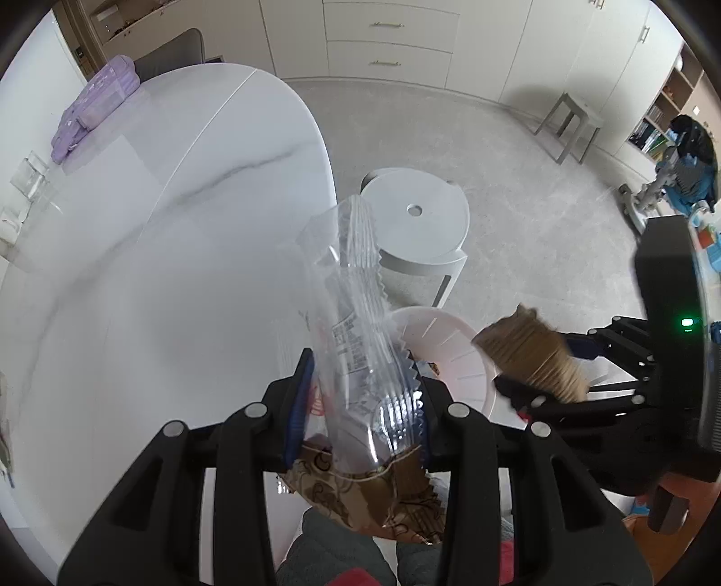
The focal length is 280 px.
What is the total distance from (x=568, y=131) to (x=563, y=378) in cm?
228.7

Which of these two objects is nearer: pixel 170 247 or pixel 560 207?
pixel 170 247

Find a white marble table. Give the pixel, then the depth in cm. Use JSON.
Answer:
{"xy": [135, 271], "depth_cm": 22.8}

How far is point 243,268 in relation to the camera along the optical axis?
22.5 centimetres

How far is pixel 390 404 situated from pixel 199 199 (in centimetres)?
28.1

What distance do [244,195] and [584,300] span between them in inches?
55.67

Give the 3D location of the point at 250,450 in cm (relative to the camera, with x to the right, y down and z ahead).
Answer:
(-2.7, 4.1, 6.1)

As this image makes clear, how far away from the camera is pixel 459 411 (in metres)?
0.075

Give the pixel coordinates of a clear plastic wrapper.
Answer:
(352, 289)

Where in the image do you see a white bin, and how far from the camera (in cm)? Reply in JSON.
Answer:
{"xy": [455, 356], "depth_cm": 51.2}

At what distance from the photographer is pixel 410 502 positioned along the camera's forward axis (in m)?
0.073

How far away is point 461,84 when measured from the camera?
1368mm

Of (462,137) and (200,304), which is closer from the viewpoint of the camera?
(200,304)

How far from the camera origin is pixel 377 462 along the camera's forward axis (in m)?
0.077

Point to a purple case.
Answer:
[95,104]

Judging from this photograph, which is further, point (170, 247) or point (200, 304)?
point (170, 247)

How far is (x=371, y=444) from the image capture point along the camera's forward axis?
0.080 meters

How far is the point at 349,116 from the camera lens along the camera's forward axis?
4.503ft

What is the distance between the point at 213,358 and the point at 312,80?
2.072 m

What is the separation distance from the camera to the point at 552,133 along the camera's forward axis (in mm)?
1385

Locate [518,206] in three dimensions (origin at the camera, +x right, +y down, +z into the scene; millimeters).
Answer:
(804, -433, 1149)

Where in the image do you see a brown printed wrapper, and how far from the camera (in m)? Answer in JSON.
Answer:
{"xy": [374, 501], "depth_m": 0.071}
